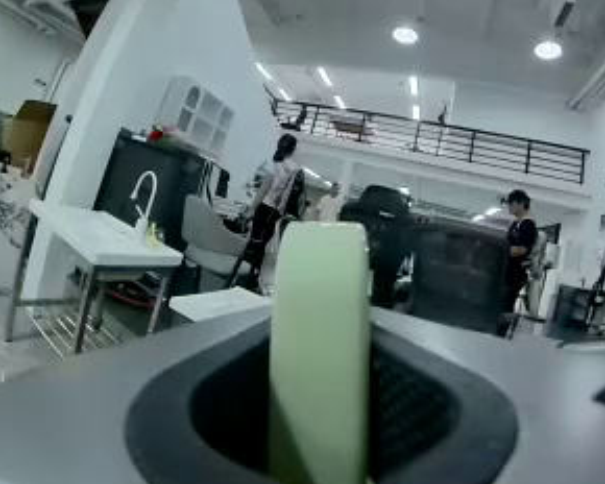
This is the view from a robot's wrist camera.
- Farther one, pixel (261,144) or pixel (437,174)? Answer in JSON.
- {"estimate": "pixel (437,174)"}
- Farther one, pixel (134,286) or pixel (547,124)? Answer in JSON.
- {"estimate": "pixel (547,124)"}
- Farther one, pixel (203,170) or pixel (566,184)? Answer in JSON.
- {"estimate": "pixel (566,184)"}
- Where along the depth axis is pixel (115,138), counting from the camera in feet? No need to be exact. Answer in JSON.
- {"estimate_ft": 6}
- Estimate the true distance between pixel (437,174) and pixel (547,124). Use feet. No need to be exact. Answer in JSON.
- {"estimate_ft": 9}
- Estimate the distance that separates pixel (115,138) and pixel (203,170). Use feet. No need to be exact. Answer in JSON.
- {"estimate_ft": 2}
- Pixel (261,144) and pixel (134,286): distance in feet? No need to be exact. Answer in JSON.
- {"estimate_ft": 13}
